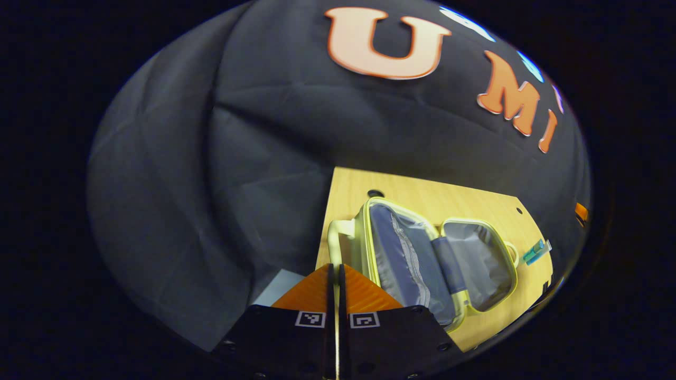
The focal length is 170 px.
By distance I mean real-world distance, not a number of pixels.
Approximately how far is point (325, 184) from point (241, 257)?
57.7 centimetres

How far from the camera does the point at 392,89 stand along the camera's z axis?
37.2 centimetres

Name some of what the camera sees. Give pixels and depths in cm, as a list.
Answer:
- pale yellow suitcase (422, 253): 29.8 cm
- wooden desk (454, 198): 55.0 cm

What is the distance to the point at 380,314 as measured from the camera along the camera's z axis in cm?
6.4

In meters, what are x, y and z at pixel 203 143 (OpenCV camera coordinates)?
(-0.456, -0.194, 0.419)

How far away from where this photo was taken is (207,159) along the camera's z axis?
1.482ft

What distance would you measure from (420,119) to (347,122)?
9.09 inches

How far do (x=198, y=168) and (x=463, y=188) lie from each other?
1.062 meters

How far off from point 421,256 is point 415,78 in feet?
1.671

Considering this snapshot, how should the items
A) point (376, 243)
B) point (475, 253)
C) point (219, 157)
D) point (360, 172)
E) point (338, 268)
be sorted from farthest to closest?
point (360, 172) → point (219, 157) → point (475, 253) → point (376, 243) → point (338, 268)

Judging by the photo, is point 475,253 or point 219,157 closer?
point 475,253

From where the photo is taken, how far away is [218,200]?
20.85 inches

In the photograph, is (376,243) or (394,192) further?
(394,192)

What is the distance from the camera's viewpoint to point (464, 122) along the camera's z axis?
1.252 feet

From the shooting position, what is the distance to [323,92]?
1.286 ft

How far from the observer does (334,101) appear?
1.352 ft

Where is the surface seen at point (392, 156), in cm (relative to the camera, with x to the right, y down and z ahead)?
(19.0, -14.5, 55.1)

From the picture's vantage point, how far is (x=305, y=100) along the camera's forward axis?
1.349ft
